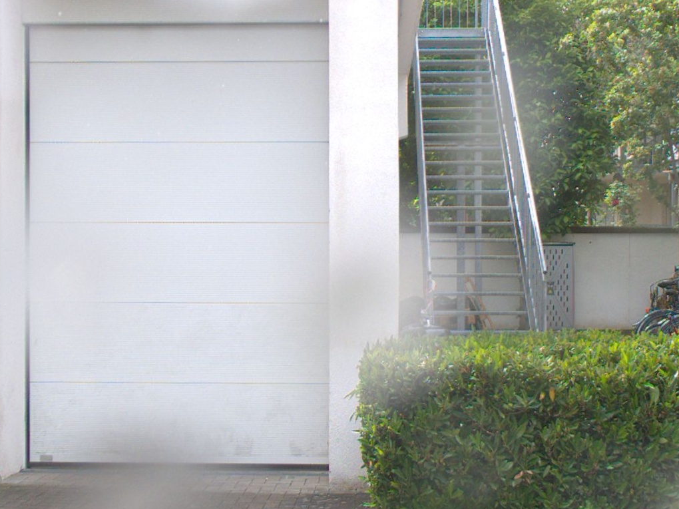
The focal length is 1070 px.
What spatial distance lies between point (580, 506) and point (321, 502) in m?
2.87

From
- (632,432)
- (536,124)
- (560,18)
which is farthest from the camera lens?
(560,18)

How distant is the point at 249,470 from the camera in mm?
8495

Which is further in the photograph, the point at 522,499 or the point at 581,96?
the point at 581,96

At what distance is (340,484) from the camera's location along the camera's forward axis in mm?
7779

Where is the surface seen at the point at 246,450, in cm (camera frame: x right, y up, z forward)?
(-74, -148, 851)

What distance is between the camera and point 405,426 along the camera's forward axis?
581cm

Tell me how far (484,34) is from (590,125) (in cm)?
391

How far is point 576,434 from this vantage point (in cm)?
567

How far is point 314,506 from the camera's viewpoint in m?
8.17

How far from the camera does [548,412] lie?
19.1ft

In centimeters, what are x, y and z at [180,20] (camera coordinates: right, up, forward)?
(-125, 175, 846)

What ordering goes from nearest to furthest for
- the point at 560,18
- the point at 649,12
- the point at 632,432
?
the point at 632,432 → the point at 649,12 → the point at 560,18

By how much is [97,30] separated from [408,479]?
14.9ft

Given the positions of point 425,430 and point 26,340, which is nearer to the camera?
point 425,430

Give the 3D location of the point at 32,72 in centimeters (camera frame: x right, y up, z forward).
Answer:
(-243, 137, 851)

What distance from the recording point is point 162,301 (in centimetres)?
856

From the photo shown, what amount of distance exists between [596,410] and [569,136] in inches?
534

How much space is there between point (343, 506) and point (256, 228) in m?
2.23

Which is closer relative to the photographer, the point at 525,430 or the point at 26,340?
the point at 525,430

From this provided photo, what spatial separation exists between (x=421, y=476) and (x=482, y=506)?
0.36 meters

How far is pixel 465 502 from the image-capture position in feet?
18.9

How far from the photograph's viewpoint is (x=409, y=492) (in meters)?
5.80
